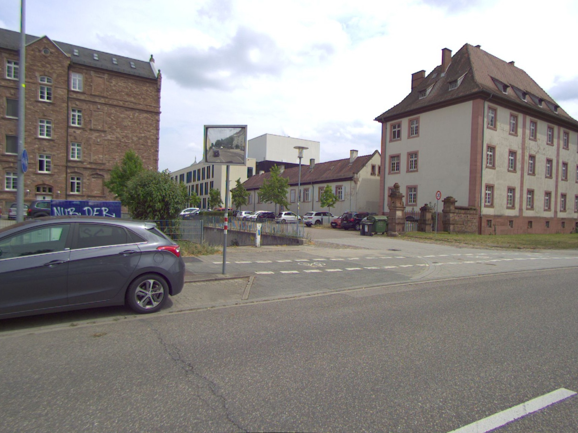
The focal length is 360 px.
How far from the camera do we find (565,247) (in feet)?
63.4

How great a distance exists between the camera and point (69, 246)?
16.2 ft

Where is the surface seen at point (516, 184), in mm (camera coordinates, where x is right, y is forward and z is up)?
(21953, 35091, 2979)

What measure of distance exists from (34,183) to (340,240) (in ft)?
121

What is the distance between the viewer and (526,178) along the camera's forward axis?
119 ft

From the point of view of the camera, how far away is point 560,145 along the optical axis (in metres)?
40.2

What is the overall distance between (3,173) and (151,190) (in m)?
36.4

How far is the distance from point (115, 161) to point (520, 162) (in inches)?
1600

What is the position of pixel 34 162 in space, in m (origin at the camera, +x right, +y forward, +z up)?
(-27.92, 38.25, 5.71)

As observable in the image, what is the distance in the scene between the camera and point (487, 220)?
107 feet

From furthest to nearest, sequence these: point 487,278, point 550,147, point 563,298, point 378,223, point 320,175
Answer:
point 320,175, point 550,147, point 378,223, point 487,278, point 563,298

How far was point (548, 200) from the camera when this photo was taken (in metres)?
39.1

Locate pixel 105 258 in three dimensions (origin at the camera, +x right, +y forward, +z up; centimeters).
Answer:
(-271, 517, -60)

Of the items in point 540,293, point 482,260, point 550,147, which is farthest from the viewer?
point 550,147

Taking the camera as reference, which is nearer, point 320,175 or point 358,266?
point 358,266

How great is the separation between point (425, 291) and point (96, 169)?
1721 inches

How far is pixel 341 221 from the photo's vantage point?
34.6 m

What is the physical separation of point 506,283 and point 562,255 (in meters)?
8.53

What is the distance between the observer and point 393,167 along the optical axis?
38.3 m

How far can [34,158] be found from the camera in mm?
38215

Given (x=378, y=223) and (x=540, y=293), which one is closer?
(x=540, y=293)

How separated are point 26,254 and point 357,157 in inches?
1740

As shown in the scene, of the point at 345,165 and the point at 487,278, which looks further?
the point at 345,165
